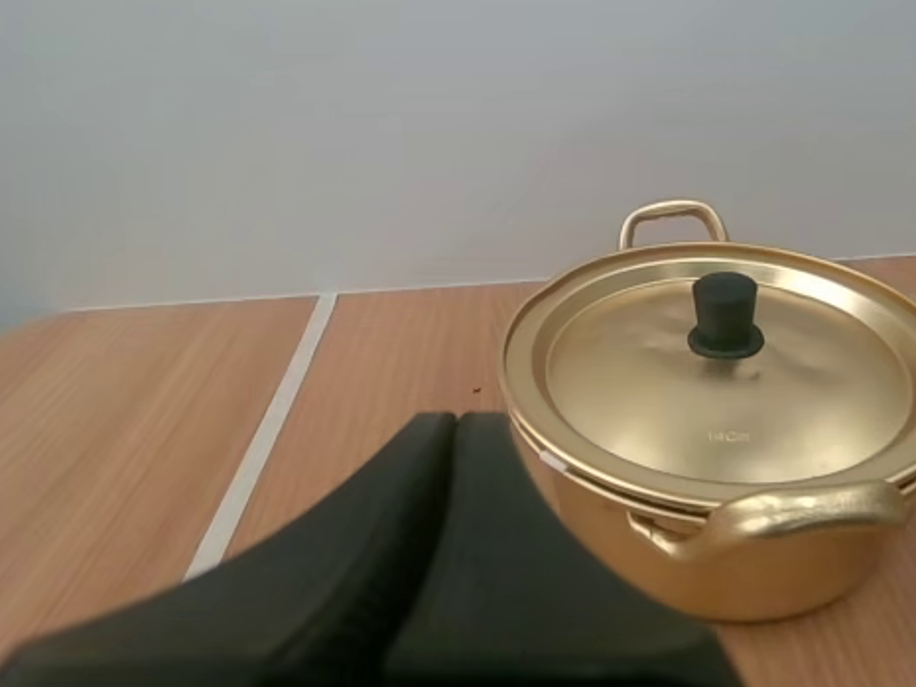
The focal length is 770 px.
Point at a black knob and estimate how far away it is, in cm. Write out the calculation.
Location: (727, 333)
Opposite edges: (725, 272), (725, 357)
Size in the image = 357 - 272 = 85 px
Physical size ≈ 3.1 cm
Depth = focal length · physical size / size in the image = 770 · 3.1 / 85 = 28.1 cm
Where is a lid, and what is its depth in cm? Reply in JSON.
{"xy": [688, 374], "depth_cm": 27.3}
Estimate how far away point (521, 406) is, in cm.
26.4
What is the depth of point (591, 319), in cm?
32.2
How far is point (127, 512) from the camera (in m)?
0.334
